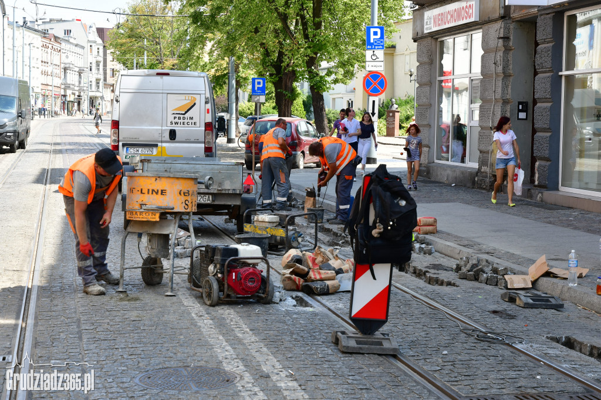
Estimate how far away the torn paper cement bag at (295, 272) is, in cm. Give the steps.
Edges: (283, 267), (309, 272)
True size ~ 28.2 cm
Apparent size = sqrt((309 - 283)**2 + (272 - 267)**2) = 26 px
Focal length ~ 720 px
Distance from the camera = focal length * true size / apparent size = 720 * 28.2 / 26 = 780.9 cm
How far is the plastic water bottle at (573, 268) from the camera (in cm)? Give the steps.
Edges: (573, 249), (572, 286)
True size ~ 39.9 cm
Apparent size = sqrt((573 - 572)**2 + (286 - 249)**2) = 37 px
Distance from the camera = focal length * true size / apparent size = 720 * 39.9 / 37 = 776.4 cm
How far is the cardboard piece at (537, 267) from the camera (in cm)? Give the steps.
Edges: (545, 255), (531, 281)
True size ~ 33.0 cm
Apparent size = sqrt((545 - 531)**2 + (281 - 255)**2) = 30 px
Distance from the camera = focal length * true size / apparent size = 720 * 33.0 / 30 = 792.0 cm
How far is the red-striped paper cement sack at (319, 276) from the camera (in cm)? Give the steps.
Edges: (307, 276), (336, 274)
True size ~ 31.9 cm
Apparent size = sqrt((336 - 307)**2 + (276 - 274)**2) = 29 px
Distance from the camera = focal length * true size / apparent size = 720 * 31.9 / 29 = 792.0 cm
